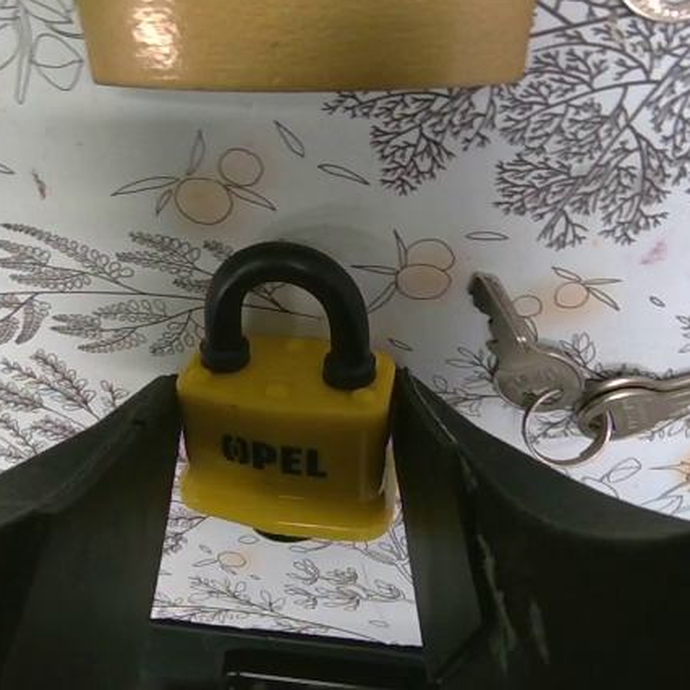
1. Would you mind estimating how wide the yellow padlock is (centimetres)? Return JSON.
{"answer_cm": 4.4}
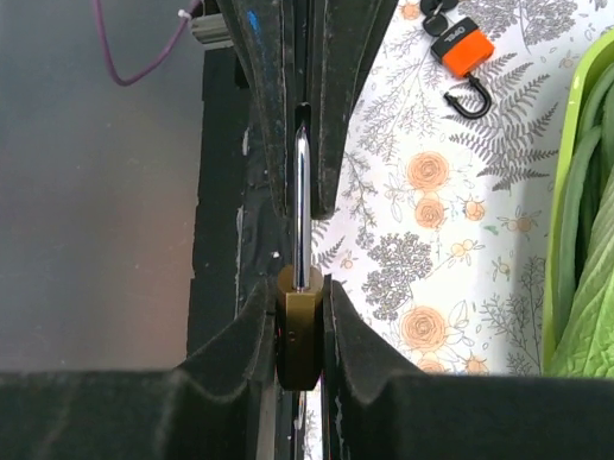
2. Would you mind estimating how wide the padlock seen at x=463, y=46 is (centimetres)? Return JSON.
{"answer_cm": 4.5}
